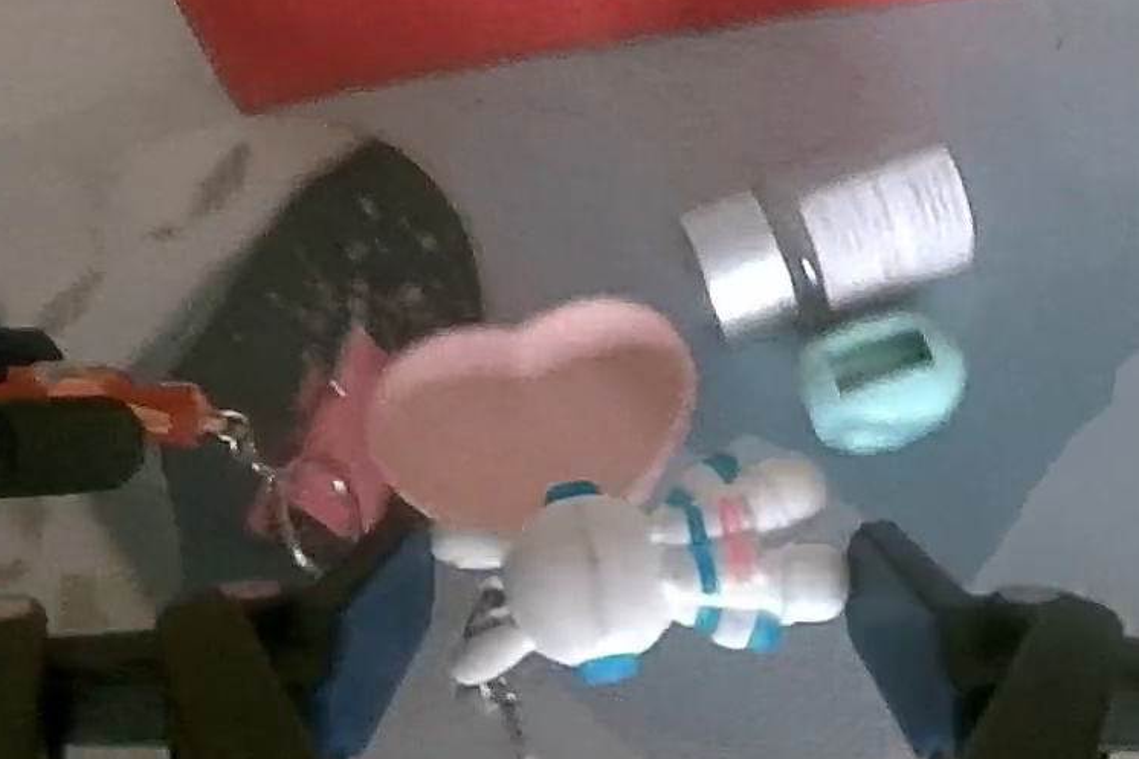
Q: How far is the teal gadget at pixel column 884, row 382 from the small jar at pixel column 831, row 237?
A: About 3.5 cm.
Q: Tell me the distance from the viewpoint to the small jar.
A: About 25.1 cm.
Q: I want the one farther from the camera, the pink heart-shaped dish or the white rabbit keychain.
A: The pink heart-shaped dish.
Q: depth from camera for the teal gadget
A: About 24.0 cm.
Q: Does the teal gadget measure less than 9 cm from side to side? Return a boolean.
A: True
